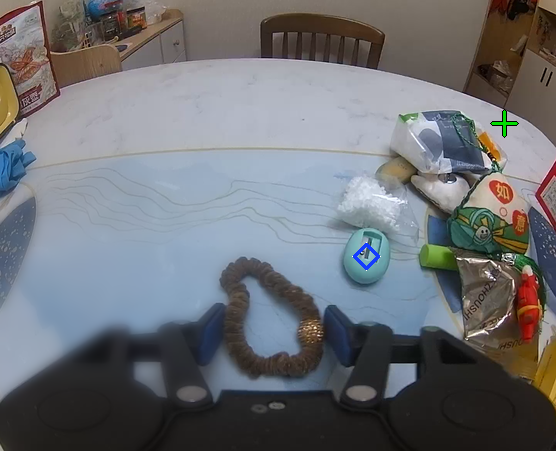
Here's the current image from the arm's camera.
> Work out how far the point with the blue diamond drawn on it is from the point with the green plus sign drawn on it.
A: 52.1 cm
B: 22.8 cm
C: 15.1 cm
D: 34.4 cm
A
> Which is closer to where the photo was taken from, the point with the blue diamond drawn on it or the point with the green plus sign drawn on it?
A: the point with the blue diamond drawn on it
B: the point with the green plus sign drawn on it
A
